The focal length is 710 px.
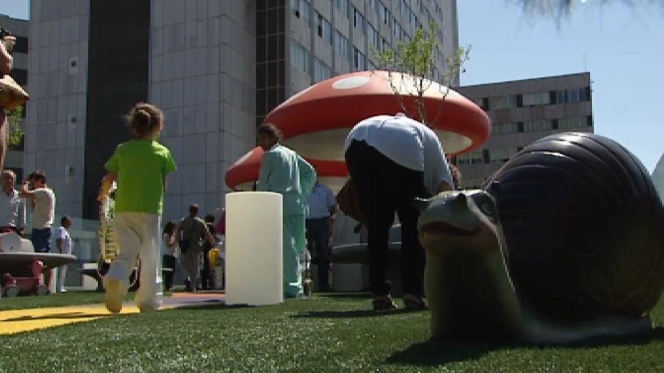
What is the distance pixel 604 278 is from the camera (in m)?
3.37

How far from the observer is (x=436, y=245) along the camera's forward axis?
2773 millimetres

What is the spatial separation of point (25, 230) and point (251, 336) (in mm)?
12848

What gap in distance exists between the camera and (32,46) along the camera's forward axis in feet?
134

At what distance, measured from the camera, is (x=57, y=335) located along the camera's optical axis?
3893 millimetres

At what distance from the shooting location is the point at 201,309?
5910 millimetres

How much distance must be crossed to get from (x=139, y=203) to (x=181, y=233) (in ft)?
25.4

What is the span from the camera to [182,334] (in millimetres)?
3752

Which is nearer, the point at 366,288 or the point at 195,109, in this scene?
the point at 366,288

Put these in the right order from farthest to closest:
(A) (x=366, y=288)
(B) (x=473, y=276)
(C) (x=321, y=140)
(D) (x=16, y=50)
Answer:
(D) (x=16, y=50), (C) (x=321, y=140), (A) (x=366, y=288), (B) (x=473, y=276)

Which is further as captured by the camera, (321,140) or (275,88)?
(275,88)

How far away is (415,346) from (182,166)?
34.2m

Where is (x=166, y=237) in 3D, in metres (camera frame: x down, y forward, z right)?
(1.11, 15.49, -3.62)

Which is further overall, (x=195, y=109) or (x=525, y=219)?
(x=195, y=109)

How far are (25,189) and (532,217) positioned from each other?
940 cm

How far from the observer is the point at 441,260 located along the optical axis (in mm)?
2846

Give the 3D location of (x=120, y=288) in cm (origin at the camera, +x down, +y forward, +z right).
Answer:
(80, 559, -166)

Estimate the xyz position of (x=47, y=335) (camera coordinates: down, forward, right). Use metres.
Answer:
(0.82, 3.91, -1.56)

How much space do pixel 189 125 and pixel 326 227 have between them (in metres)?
26.6

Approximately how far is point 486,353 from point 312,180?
5.53 metres

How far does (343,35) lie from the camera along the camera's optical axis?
45.2 metres

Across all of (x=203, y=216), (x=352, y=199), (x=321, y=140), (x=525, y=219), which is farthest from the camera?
(x=203, y=216)

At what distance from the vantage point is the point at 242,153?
3694 centimetres
